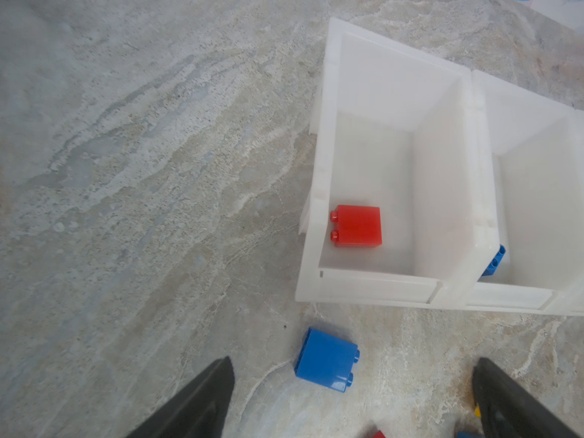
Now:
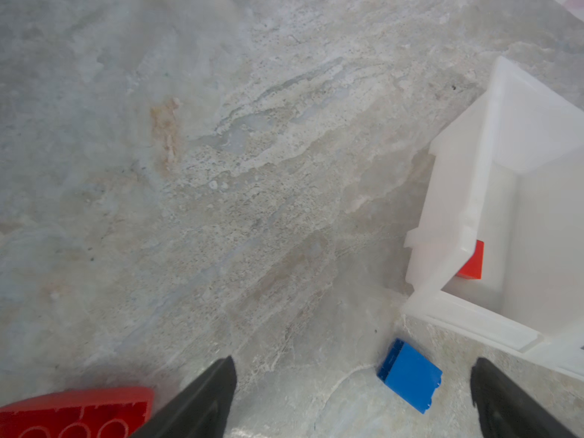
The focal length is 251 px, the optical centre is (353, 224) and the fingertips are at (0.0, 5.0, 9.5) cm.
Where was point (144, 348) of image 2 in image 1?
[6, 427]
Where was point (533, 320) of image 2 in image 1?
[434, 269]
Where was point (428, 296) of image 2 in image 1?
[310, 277]
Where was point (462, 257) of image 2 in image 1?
[319, 230]
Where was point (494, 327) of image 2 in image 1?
[394, 288]
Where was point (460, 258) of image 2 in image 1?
[318, 232]
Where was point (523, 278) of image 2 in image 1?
[424, 231]
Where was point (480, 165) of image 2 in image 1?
[323, 133]
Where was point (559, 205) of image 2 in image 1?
[439, 152]
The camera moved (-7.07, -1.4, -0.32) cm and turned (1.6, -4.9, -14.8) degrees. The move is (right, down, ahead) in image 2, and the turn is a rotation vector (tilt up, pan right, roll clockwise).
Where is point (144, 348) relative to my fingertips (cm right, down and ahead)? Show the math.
Same point in image 1: (6, 427)
Lens distortion: small, but non-square pixels can throw off triangulation
Depth: about 15.6 cm
Right of the camera: about -13.0 cm
Down from the camera: about 7.2 cm
Offset = (right, down, depth) - fingertips = (-13.0, 7.2, 15.6) - (0.0, 5.0, 9.5) = (-13.0, 2.2, 6.1) cm
If I closed now, would that point be between the fingertips? no
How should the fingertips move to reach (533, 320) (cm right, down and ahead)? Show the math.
Same point in image 1: (434, 269)
Lens distortion: small
Without the rotation = (434, 269) rotated by (-1.6, 4.9, 14.8) degrees = (443, 300)
Parallax in x = 443 - 533 = -90 px
Pixels from centre = 443 - 353 = 90 px
Depth = (focal length * move right - pixels from centre * move ahead) / parallax = (251 * (-7.07) - 90 * (-0.32)) / (-90) = (-1774.57 - (-28.8)) / (-90) = -1745.77 / (-90) = 19.4 cm
Right of the camera: about 14.0 cm
Down from the camera: about 6.9 cm
Offset = (right, down, depth) - fingertips = (14.0, 6.9, 19.4) - (0.0, 5.0, 9.5) = (14.0, 1.9, 9.9) cm
If I closed now, would that point be between the fingertips? no
